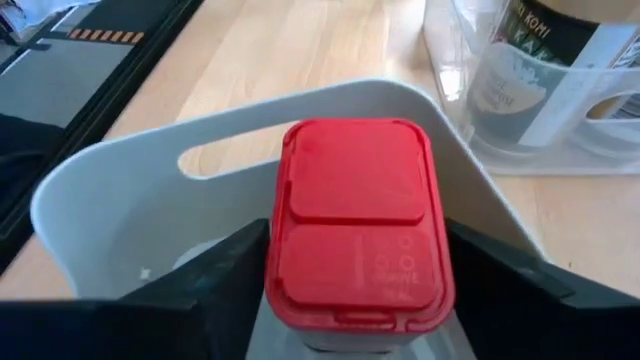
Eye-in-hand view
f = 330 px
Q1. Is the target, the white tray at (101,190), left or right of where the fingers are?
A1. Left.

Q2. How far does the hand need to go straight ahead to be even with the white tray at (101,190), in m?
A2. 0.014 m.

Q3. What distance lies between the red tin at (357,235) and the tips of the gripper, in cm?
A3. 2.8 cm.

